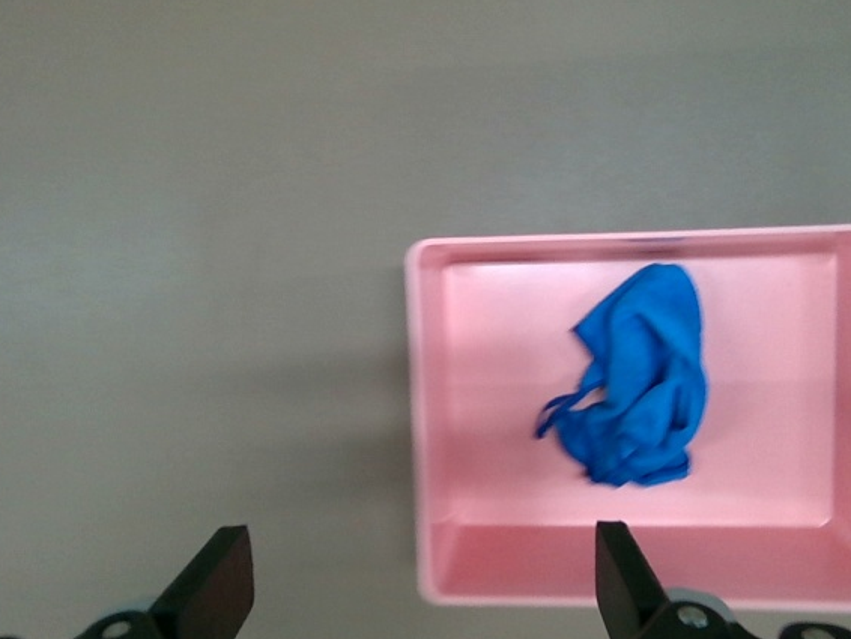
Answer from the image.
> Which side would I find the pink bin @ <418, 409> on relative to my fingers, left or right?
left
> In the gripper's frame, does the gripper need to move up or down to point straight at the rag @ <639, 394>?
down
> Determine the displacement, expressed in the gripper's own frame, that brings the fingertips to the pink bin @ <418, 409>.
left by 0.016 m; down by 0.023 m; forward by 0.215 m
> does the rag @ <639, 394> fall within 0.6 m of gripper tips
yes
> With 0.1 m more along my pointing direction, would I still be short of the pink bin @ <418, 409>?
yes
